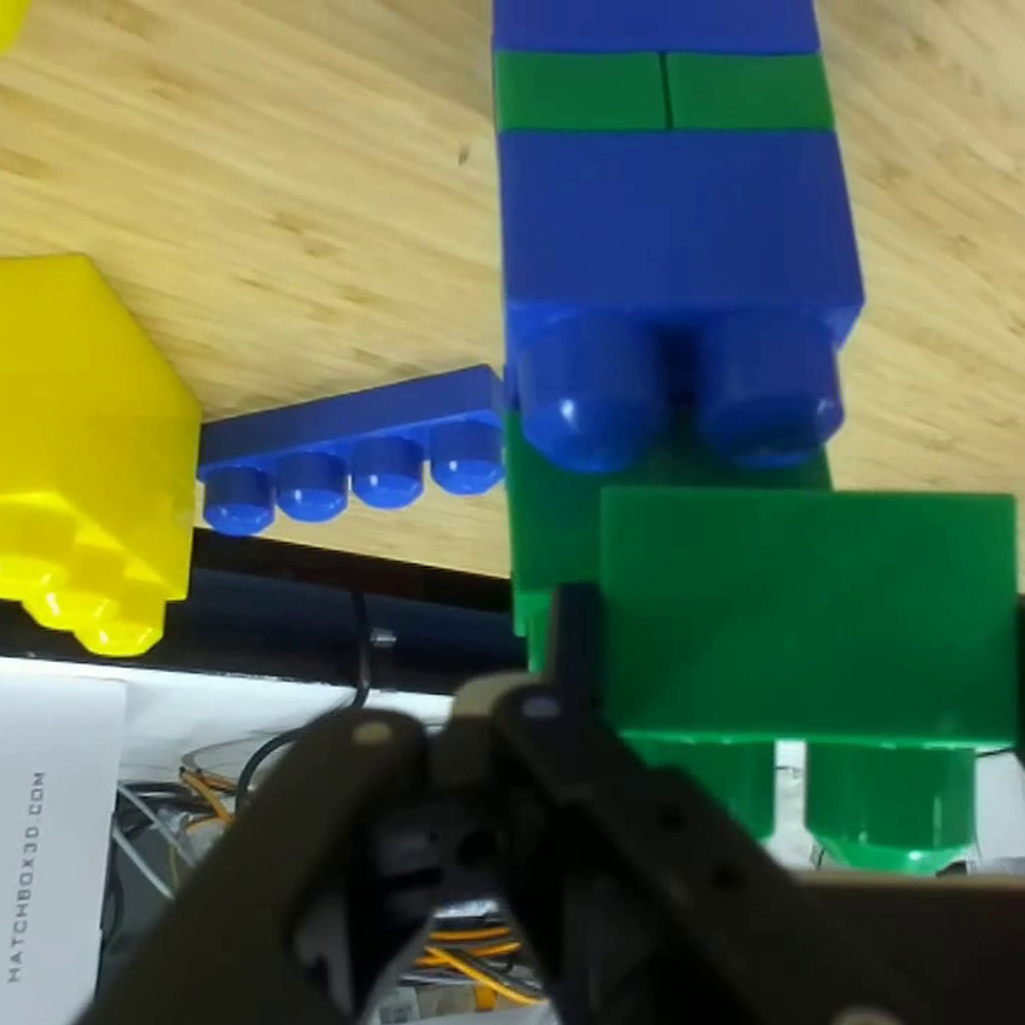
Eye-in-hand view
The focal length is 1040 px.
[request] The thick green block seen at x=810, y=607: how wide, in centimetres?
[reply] About 3.6 cm
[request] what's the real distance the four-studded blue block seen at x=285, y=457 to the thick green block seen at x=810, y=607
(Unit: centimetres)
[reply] About 28.4 cm
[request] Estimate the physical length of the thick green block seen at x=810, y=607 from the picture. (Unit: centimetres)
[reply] About 6.0 cm
